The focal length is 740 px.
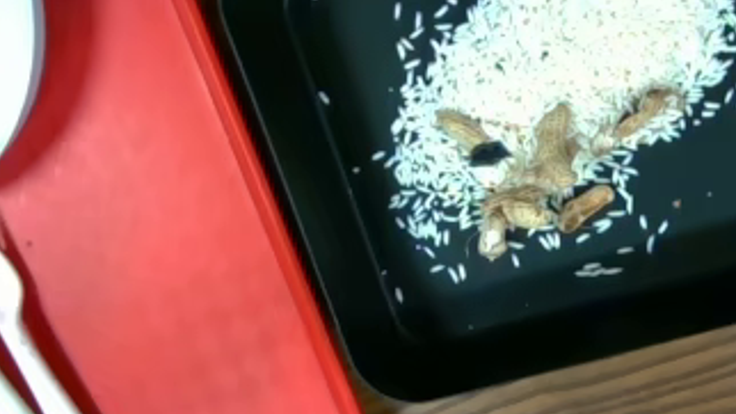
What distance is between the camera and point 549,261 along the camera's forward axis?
0.988 feet

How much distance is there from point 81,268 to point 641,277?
251 mm

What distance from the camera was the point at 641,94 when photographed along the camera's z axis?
27.4 centimetres

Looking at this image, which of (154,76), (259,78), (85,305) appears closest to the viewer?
(259,78)

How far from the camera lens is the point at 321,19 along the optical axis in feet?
1.002

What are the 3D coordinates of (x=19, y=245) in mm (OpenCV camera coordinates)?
(-160, 18, 362)

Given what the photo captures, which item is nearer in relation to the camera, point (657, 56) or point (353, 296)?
point (657, 56)

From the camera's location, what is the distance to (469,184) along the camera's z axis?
0.990 feet

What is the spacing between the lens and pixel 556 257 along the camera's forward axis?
0.300 m

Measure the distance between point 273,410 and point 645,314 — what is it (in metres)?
0.174

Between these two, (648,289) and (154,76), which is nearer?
(648,289)

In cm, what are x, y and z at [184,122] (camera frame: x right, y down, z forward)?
(-7.8, -3.6, 33.0)

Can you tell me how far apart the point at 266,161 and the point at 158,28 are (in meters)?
0.072

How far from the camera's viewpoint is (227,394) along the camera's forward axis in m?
0.352

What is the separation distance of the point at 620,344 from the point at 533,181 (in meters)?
0.073

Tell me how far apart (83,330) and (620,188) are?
25.4 centimetres

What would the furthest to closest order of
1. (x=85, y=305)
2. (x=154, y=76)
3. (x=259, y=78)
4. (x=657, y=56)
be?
(x=85, y=305)
(x=154, y=76)
(x=259, y=78)
(x=657, y=56)

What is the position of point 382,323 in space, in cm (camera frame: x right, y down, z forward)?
(0.7, 5.0, 31.8)

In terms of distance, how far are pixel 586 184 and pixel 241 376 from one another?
17.9cm

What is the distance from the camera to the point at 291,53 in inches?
12.09

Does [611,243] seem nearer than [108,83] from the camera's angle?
Yes

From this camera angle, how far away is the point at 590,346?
0.950 ft

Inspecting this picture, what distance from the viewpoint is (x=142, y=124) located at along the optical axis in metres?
0.335
